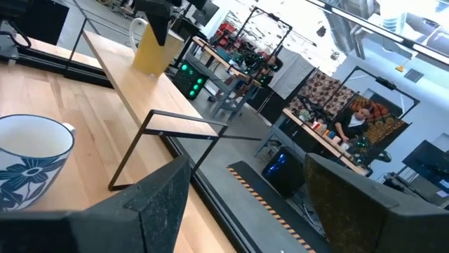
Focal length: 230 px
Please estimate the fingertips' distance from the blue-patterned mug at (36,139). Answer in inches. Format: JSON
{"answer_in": 12.3}
